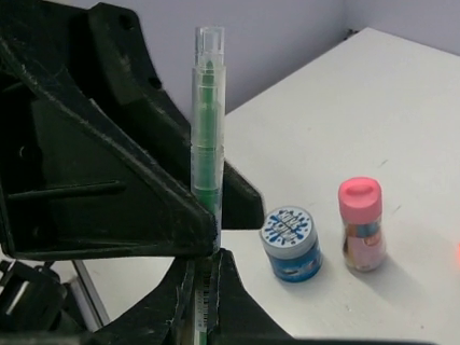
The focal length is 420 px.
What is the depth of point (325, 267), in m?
0.512
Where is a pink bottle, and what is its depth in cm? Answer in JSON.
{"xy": [360, 198], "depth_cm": 41.1}
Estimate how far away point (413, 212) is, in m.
0.527
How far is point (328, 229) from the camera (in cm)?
54.8
